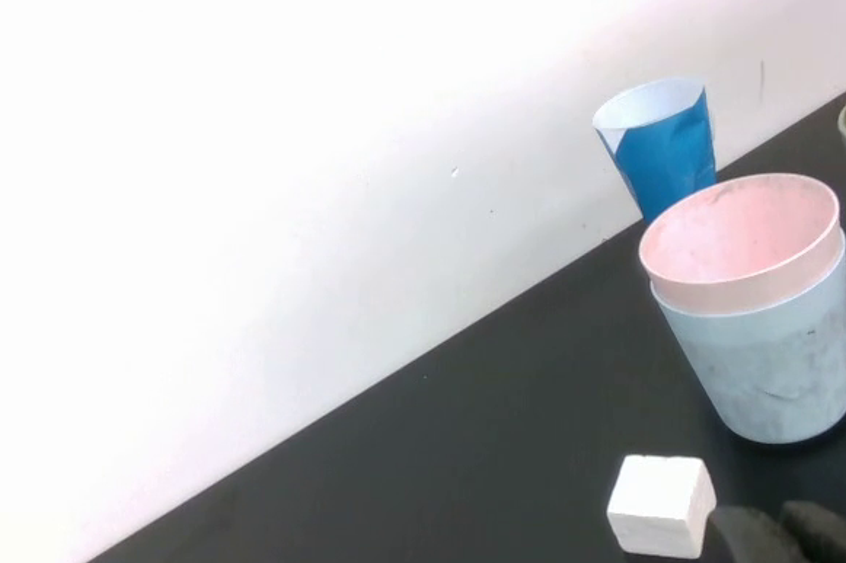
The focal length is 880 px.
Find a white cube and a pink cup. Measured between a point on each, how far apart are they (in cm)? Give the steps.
White cube: pixel (663, 501), depth ≈ 37.6 cm
Pink cup: pixel (740, 246), depth ≈ 39.7 cm
Gap in the image plane ≈ 11.7 cm
Depth gap = 39.7 − 37.6 = 2.1 cm
Total distance = √(gap in the image plane² + depth gap²) = √(11.7² + 2.1²) = 11.9 cm
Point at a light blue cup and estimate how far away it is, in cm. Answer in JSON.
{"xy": [653, 127], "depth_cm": 44.3}
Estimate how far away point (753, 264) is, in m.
0.397
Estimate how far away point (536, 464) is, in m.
0.471
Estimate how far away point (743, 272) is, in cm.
40.0
